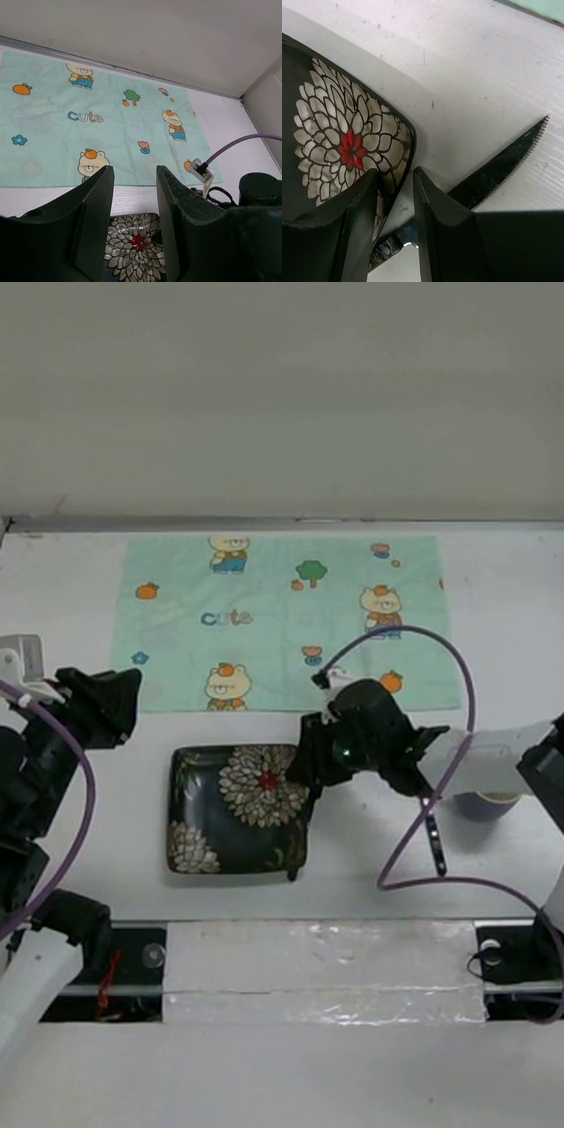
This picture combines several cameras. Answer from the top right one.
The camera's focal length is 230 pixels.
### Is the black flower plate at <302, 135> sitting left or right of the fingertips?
left

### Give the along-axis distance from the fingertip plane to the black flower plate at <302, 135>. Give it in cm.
4.9cm

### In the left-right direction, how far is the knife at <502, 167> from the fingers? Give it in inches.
right by 2.3in

